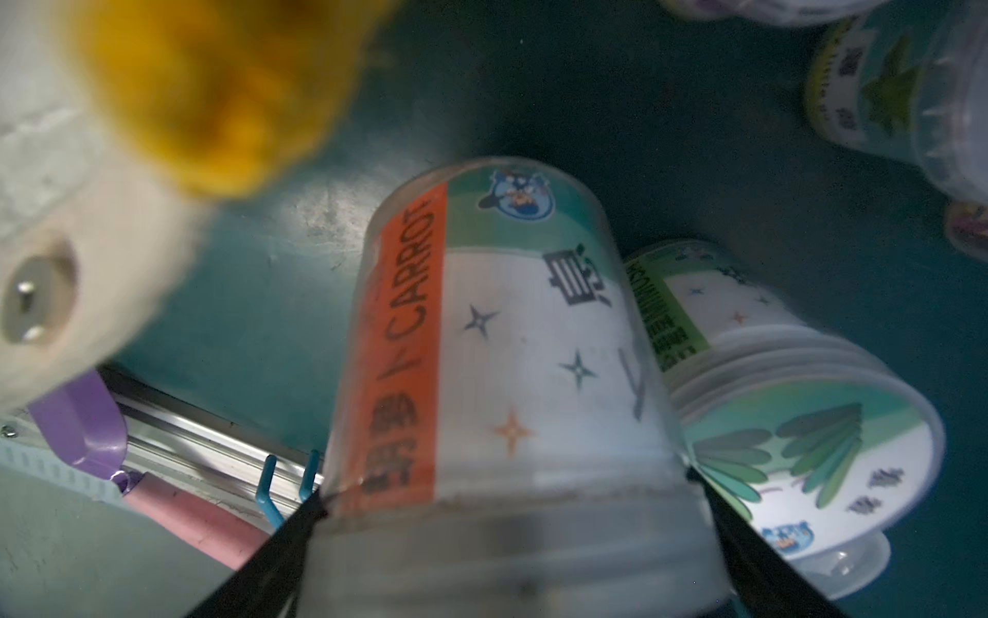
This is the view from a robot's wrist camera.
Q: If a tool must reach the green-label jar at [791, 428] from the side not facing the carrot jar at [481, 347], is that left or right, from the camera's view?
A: right
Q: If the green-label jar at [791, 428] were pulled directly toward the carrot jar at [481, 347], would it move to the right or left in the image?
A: left
